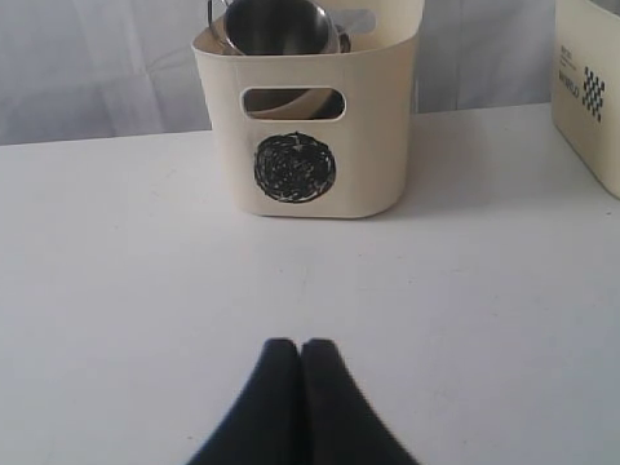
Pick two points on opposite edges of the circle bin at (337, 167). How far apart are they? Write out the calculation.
Actual size ~ 15.8 cm
Edges: (204, 95), (409, 101)
Apparent size = sqrt((409 - 204)**2 + (101 - 95)**2) = 205 px
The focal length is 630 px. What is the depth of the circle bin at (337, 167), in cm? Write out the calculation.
Distance from the camera = focal length * actual size / apparent size = 630 * 15.8 / 205 = 48.6 cm
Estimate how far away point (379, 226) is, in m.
0.513
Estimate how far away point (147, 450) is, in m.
0.337
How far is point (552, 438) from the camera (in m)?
0.322
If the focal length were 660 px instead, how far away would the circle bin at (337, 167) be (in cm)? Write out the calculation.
Distance from the camera = focal length * actual size / apparent size = 660 * 15.8 / 205 = 50.9 cm
